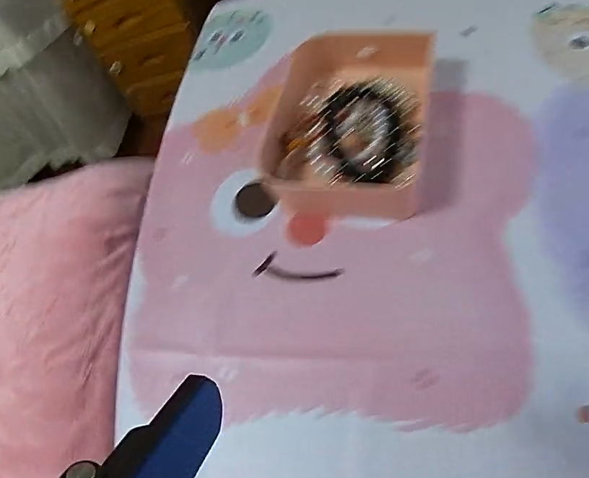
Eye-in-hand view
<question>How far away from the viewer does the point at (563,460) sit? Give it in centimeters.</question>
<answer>roughly 22.9 cm</answer>
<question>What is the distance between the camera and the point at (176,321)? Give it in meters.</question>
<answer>roughly 0.362 m</answer>
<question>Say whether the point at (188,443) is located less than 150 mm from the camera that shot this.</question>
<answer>yes</answer>
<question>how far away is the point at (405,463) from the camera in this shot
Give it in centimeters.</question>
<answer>roughly 26.3 cm</answer>
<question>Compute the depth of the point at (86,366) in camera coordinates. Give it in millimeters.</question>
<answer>roughly 555 mm</answer>
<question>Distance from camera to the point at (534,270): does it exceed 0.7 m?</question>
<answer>no</answer>
